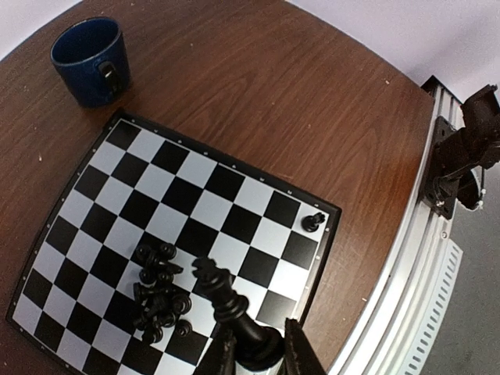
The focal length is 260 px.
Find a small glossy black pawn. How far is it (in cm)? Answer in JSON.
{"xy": [311, 222], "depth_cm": 25.7}
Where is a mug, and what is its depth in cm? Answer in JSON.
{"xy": [106, 69], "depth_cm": 21.8}
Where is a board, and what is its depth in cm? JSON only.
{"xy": [151, 187], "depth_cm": 24.7}
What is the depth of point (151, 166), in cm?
25.4
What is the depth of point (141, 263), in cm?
22.1
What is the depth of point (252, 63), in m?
0.35
